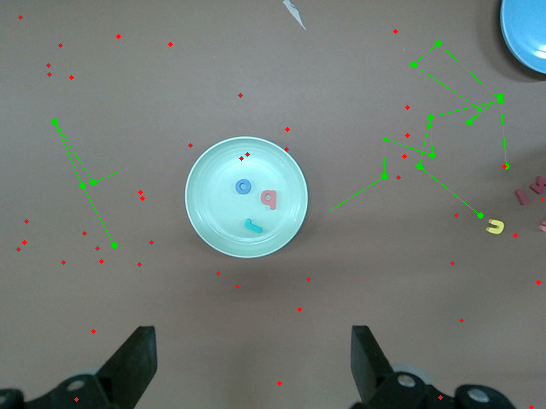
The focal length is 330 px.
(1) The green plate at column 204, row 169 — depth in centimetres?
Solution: 53.4
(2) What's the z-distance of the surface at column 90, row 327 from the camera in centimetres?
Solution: 59.3
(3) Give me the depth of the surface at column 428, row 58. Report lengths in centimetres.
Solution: 52.2
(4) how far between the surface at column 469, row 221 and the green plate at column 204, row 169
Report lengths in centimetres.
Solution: 45.9
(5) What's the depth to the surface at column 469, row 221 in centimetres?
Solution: 56.6
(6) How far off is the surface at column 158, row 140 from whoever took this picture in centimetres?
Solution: 54.0
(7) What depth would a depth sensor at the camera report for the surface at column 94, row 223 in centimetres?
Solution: 56.2
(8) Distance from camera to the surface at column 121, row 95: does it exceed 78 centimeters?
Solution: no
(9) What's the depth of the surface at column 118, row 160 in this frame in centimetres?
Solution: 54.5
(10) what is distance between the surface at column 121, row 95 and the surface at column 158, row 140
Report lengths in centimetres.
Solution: 9.0
